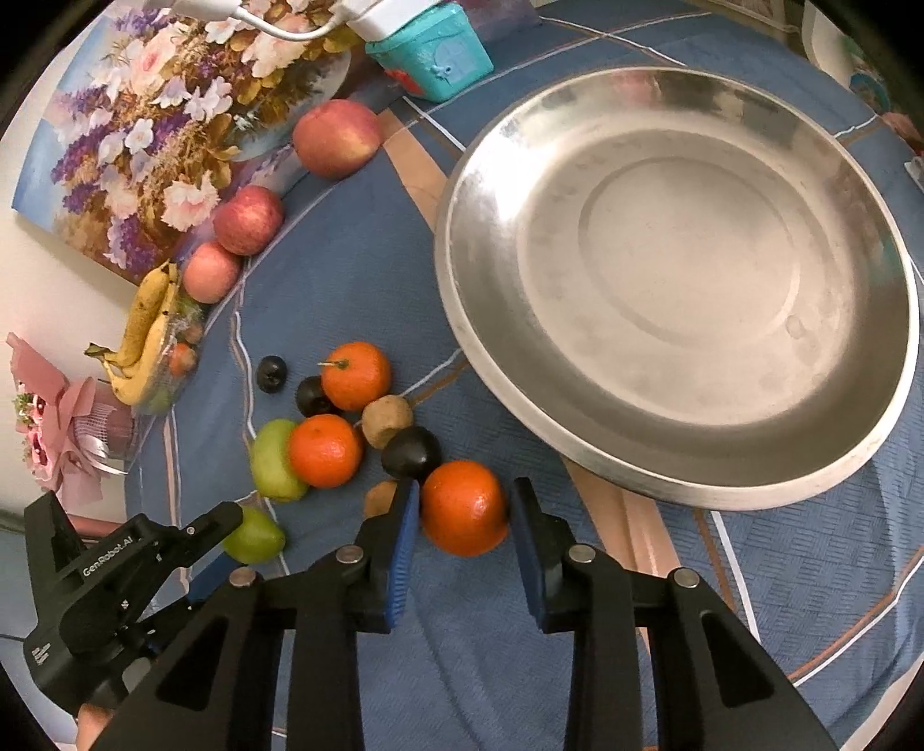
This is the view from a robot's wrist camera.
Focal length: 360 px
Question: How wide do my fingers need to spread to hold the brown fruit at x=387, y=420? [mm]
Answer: 26 millimetres

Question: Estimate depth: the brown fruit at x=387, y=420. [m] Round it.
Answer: 0.15 metres

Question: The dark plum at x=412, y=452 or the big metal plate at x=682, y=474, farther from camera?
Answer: the dark plum

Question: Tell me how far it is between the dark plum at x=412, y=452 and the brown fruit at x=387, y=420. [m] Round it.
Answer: 0.02 metres

